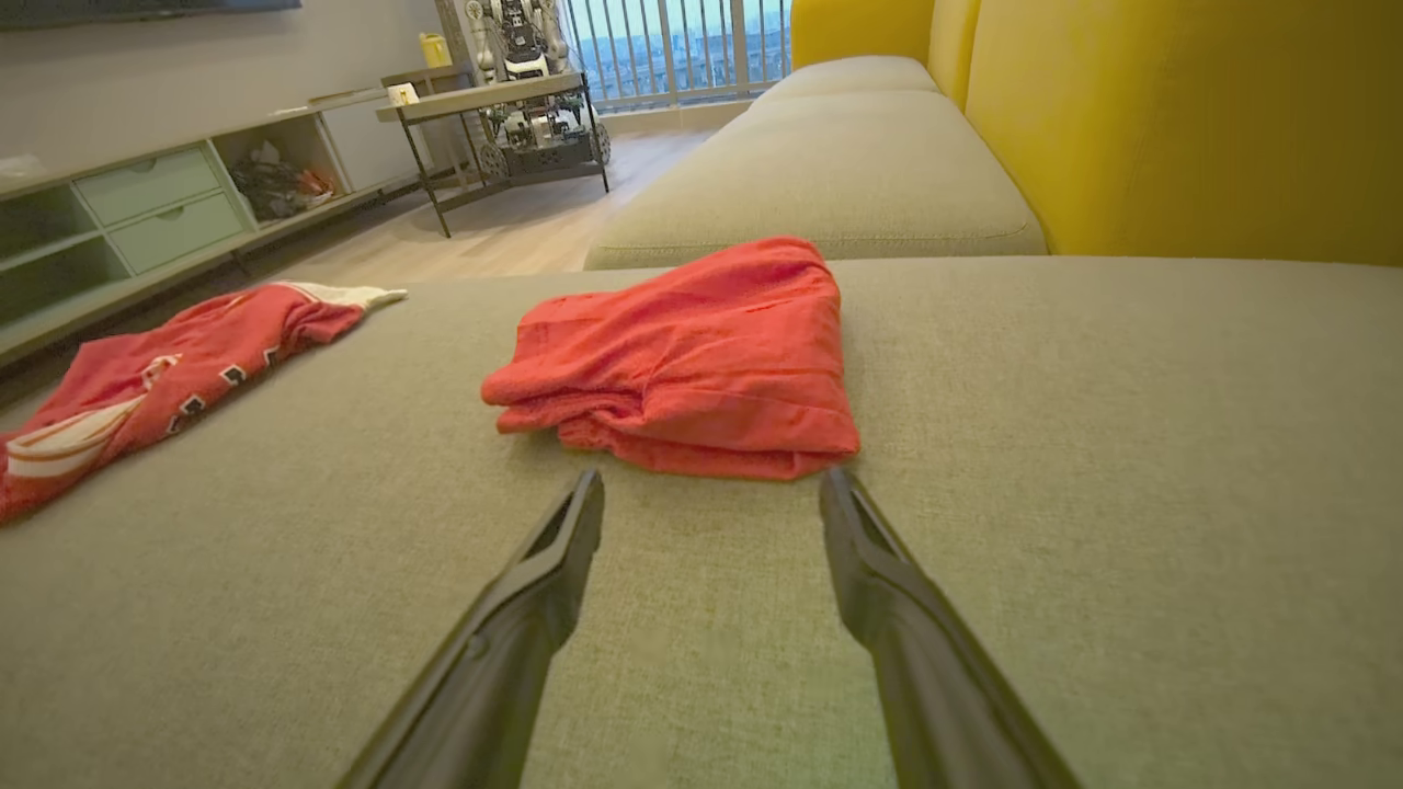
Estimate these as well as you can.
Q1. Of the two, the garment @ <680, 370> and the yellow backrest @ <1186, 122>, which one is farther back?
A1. yellow backrest

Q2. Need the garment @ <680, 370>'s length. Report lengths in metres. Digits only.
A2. 0.169

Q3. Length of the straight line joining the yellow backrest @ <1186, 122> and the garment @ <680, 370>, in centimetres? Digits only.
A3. 52.4

